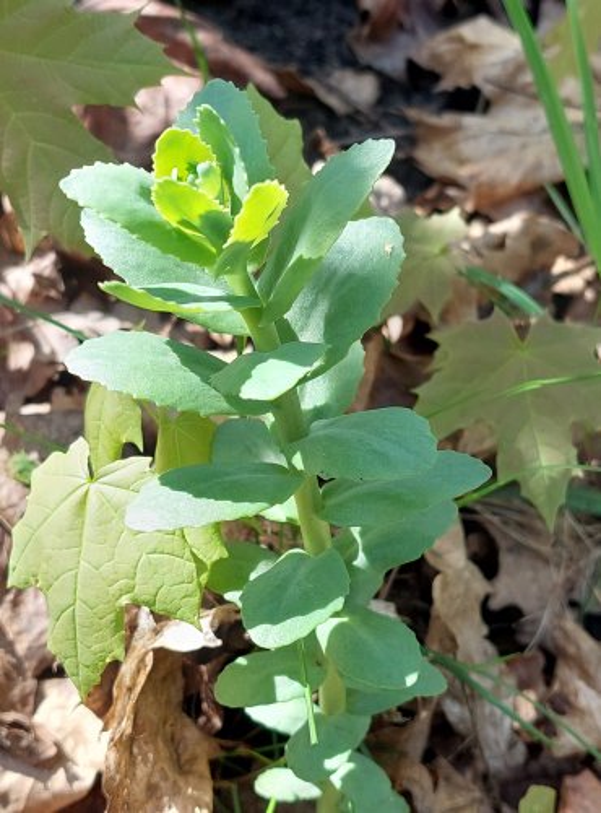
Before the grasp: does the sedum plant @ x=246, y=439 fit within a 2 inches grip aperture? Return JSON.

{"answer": false}

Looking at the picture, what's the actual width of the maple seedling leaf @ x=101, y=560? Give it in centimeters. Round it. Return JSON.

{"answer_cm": 6}

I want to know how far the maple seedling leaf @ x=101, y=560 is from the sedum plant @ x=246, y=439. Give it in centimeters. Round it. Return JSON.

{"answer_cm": 6}

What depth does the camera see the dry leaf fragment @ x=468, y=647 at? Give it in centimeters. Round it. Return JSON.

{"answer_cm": 53}

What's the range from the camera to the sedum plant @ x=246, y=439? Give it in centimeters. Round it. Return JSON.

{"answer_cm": 42}

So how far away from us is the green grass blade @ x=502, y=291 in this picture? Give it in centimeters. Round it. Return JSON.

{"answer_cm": 58}

